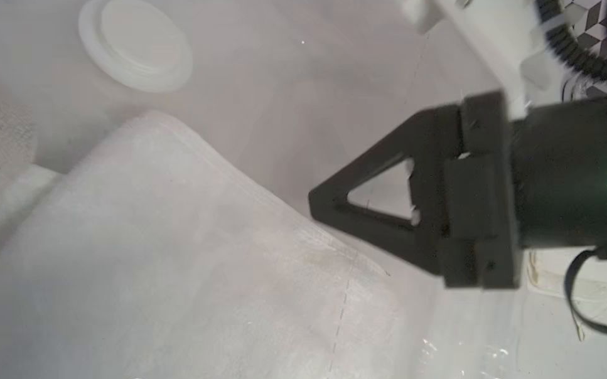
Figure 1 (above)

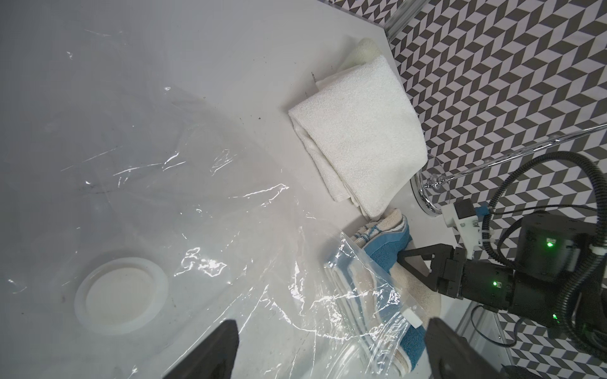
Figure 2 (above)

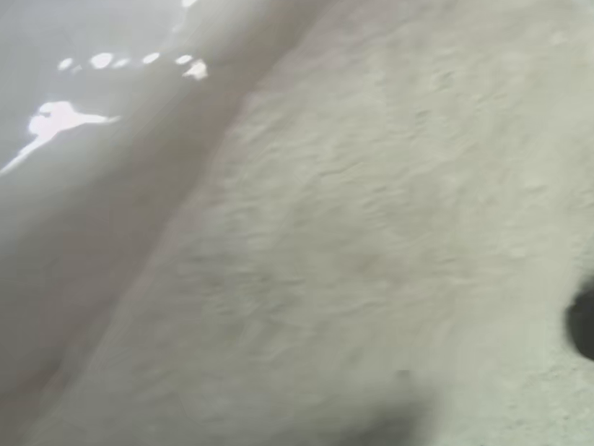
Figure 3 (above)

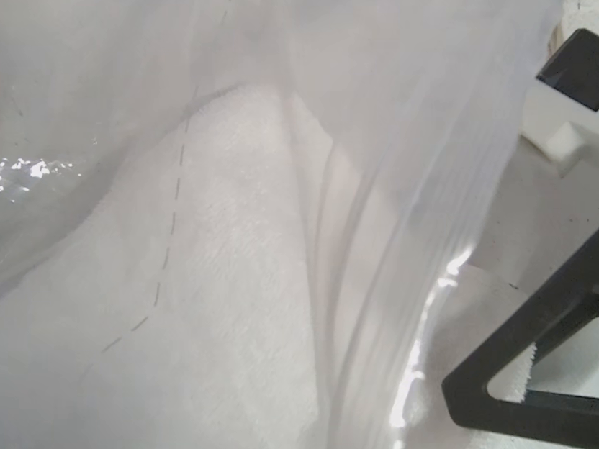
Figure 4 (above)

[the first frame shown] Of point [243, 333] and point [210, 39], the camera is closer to point [243, 333].
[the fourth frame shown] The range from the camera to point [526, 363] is 16.8cm.
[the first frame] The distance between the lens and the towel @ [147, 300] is 18.7cm.
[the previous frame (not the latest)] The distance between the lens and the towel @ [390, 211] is 10.1cm.
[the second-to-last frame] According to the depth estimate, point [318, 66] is 9.4cm from the camera.
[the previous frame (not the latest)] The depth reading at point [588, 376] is 12.3cm.
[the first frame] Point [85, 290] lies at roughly 17.8cm from the camera.
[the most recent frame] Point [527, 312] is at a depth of 16.4cm.
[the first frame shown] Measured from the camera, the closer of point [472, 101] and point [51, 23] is point [472, 101].
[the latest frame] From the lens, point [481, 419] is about 16.9cm away.
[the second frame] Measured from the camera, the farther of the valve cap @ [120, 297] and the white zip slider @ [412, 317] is the white zip slider.
